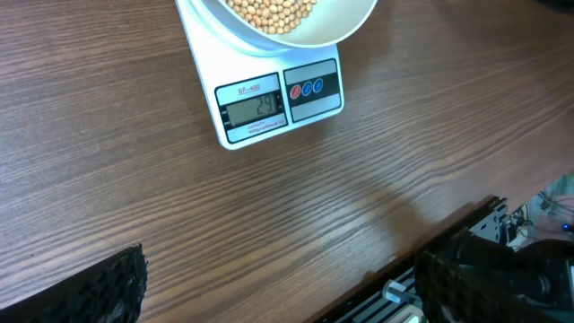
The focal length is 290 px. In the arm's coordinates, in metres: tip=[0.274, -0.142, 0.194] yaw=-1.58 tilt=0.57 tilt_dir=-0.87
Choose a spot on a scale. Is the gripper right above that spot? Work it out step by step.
Scale: at (273, 86)
Where the gripper would land: (192, 177)
Gap right in the image: about 0.076 m
Gap up in the image: about 0.091 m
Image right, in the arm's axes = (cos(yaw), sin(yaw)) = (cos(-1.58), sin(-1.58)) = (-0.009, -1.000)
Image up, in the arm's axes = (-sin(yaw), cos(yaw)) = (1.000, -0.009)
Move = gap right * image right + gap up * image up = 0.076 * (-0.009, -1.000) + 0.091 * (1.000, -0.009) = (0.090, -0.077) m
Target = tip + move = (0.274, -0.142) + (0.090, -0.077) = (0.364, -0.219) m
Length of the move = sqrt(0.090^2 + (-0.077)^2) = 0.118 m
Lined up (within 0.02 m)? 0.118 >= 0.02, so no
